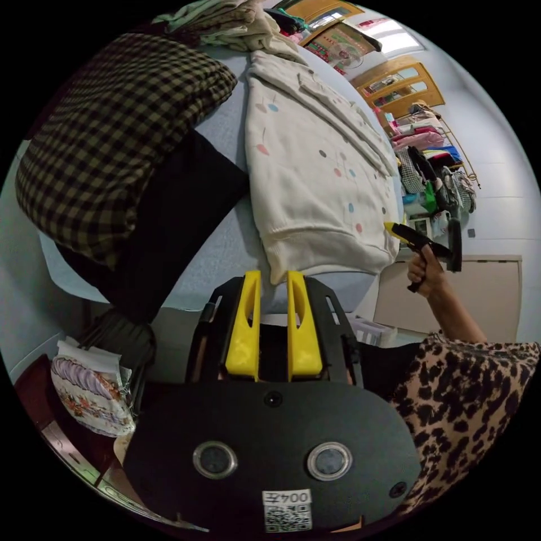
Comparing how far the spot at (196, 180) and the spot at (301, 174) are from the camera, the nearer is the spot at (196, 180).
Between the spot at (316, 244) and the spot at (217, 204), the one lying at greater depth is the spot at (316, 244).
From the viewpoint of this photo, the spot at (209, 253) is 0.162 m away.
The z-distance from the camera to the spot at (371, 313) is 1.993 m.
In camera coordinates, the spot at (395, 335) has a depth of 1.251 m.
